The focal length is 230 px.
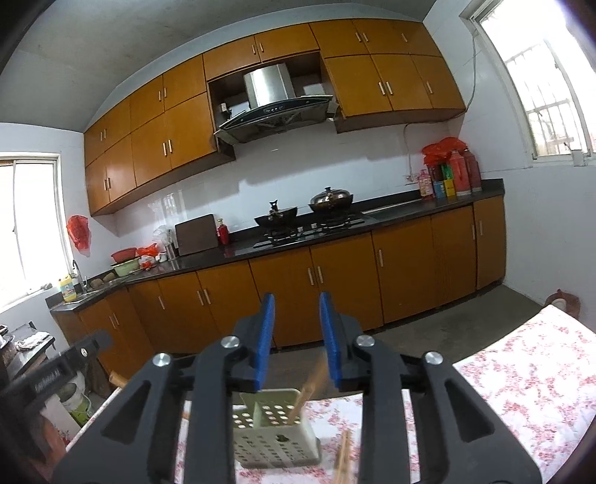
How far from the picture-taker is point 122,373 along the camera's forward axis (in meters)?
1.119

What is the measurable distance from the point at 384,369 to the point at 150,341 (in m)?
2.148

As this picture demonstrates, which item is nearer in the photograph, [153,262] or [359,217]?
[359,217]

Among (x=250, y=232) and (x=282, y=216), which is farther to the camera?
(x=250, y=232)

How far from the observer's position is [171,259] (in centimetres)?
189.3

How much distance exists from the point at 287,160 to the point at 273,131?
274 mm

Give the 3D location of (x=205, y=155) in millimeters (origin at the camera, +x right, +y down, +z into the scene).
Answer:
(-654, -630, 1466)

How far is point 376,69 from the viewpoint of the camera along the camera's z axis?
4.167 ft

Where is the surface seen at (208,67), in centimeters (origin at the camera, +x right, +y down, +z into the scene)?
(-70.5, -140.7, 132.4)

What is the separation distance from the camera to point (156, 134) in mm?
1444

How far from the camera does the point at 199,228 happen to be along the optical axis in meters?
1.894

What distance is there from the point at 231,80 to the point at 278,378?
2.189 m

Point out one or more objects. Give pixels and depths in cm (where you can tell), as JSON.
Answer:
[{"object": "blurred chopstick", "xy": [312, 383]}, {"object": "holder", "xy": [276, 439], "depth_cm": 19.6}]

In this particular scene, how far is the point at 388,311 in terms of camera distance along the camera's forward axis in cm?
139.5

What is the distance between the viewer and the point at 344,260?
1.342 meters

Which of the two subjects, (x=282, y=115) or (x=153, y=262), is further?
(x=153, y=262)

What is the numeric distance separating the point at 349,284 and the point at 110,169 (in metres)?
2.273

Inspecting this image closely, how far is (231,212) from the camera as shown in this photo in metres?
1.904
